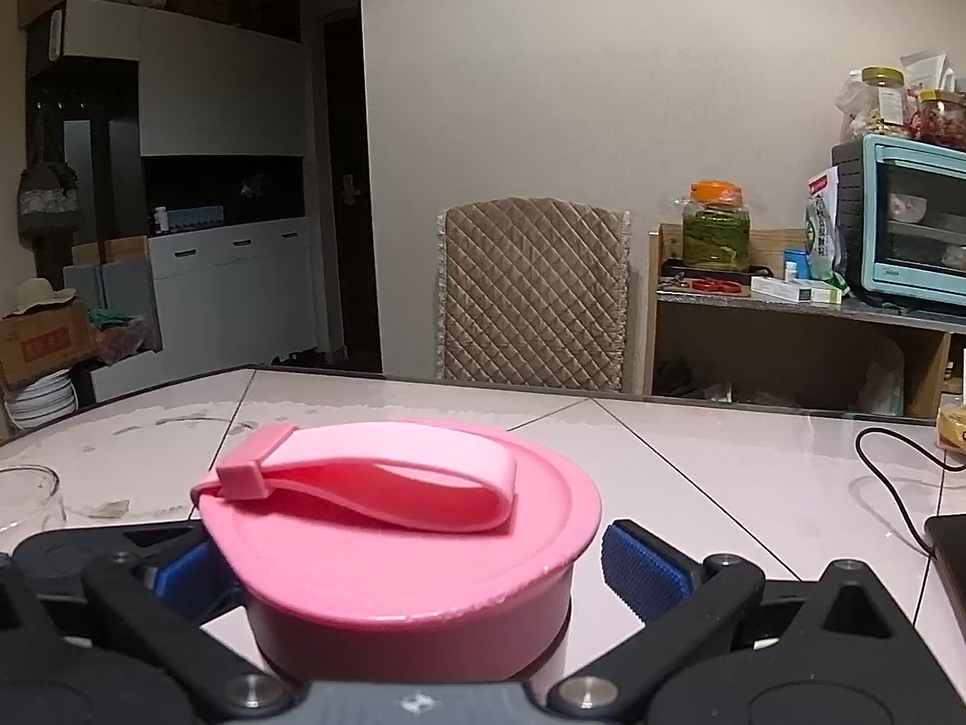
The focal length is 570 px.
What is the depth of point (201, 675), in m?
0.059
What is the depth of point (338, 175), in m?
3.166
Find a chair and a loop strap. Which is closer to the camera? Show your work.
Chair: at (533, 296), depth ~ 120.4 cm
Loop strap: at (387, 480), depth ~ 12.3 cm
Comparison: 12.3 < 120.4
Closer to the camera: loop strap
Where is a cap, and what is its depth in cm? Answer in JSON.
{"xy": [418, 572], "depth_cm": 10.5}
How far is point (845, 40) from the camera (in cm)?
81.8
